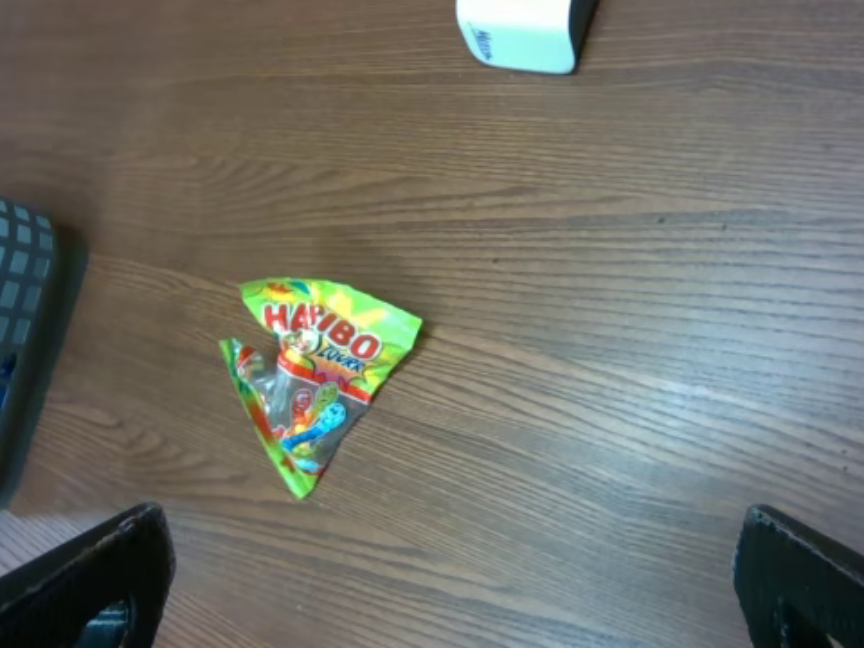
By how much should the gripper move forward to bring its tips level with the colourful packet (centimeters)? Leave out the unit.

33.0

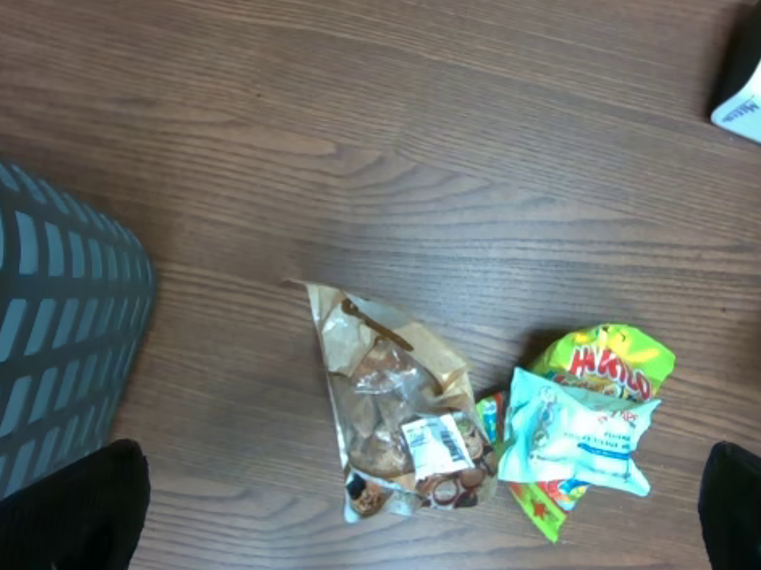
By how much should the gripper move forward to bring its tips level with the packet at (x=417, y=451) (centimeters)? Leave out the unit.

20.9

